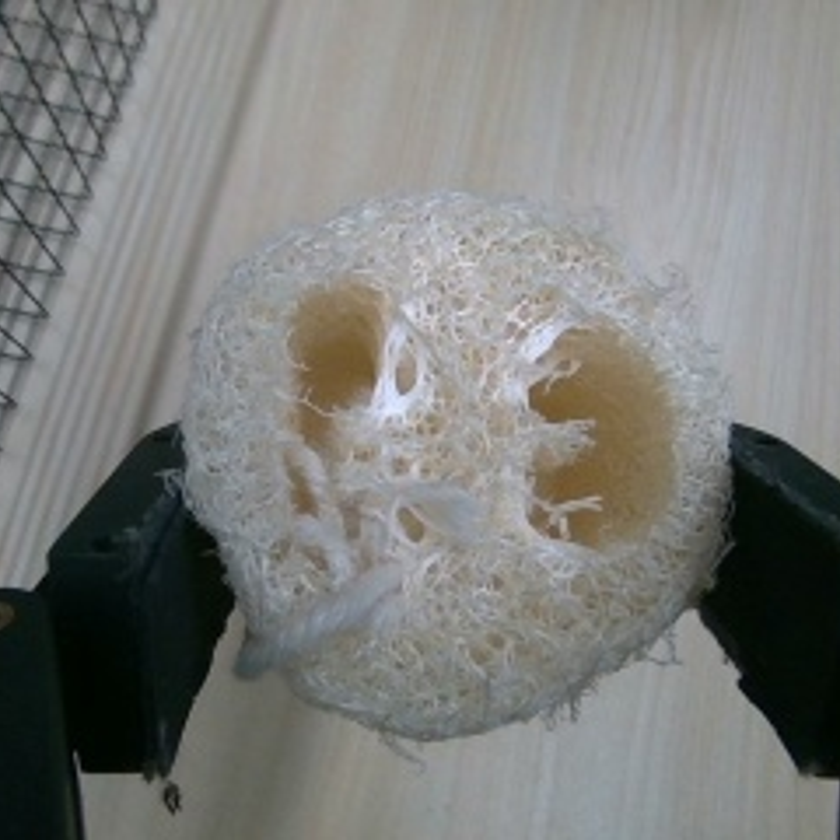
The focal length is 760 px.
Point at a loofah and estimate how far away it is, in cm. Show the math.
Position in the image: (456, 411)
Endpoints: (455, 194), (455, 733)
Apparent size = 733 - 194 = 539 px
Physical size ≈ 5.7 cm
Distance = focal length · physical size / apparent size = 760 · 5.7 / 539 = 8.0 cm
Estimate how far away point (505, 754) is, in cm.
20.0
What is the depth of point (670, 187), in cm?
24.6
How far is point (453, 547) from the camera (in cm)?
7.7
